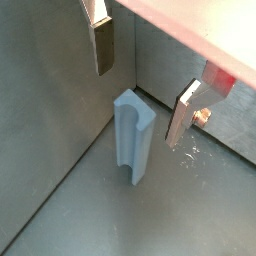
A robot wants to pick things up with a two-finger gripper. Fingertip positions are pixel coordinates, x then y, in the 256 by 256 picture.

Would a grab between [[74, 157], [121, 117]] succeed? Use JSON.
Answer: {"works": false, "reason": "finger_hits_object"}

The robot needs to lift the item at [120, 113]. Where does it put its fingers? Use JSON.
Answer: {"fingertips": [[103, 116], [166, 149]]}

